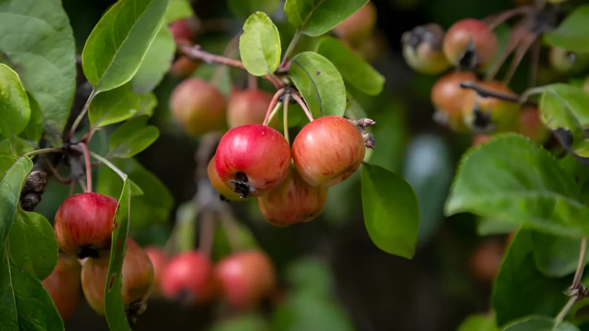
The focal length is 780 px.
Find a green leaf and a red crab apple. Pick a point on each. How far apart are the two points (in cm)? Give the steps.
Green leaf: pixel (517, 187), depth ≈ 26.1 cm
Red crab apple: pixel (129, 280), depth ≈ 30.8 cm
Offset across the image ≈ 14.4 cm
Depth offset = 30.8 − 26.1 = 4.7 cm
Straight-line distance = √(offset across the image² + depth offset²) = √(14.4² + 4.7²) = 15.1 cm
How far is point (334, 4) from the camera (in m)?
0.32
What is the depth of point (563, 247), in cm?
33.0
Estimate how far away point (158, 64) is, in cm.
36.1
